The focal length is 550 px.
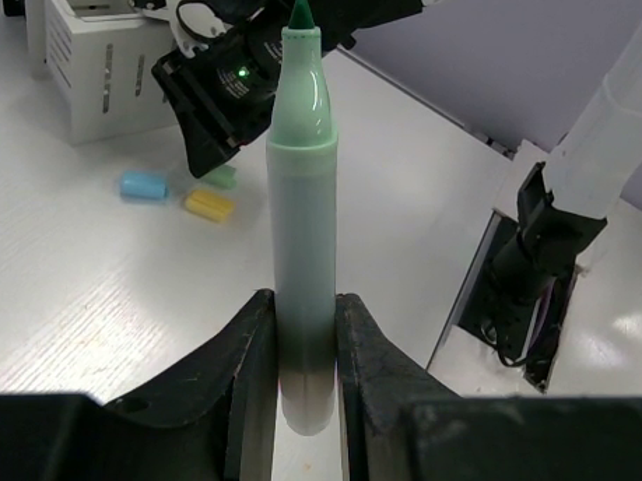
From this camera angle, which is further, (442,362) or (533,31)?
(533,31)

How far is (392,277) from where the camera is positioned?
0.565 meters

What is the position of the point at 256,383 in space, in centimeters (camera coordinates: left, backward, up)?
(1.0, -8.5, -2.2)

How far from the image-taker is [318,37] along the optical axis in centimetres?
10.1

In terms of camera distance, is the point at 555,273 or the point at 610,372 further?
the point at 610,372

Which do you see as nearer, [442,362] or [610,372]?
[442,362]

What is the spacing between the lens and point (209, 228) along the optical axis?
523 mm

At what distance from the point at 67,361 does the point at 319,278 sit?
0.352m

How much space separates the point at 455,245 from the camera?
2.053ft

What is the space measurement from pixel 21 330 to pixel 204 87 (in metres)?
0.236

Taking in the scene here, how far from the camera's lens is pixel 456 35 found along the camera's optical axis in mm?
769

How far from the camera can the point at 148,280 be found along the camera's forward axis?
468mm

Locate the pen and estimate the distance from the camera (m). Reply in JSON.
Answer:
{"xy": [301, 179], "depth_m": 0.107}

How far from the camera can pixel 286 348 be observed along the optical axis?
108mm

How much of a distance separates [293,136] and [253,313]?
0.132 feet

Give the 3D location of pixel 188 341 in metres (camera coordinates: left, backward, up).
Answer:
(0.108, -0.446, -0.082)

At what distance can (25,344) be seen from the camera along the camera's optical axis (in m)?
0.402

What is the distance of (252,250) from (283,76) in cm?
42.6
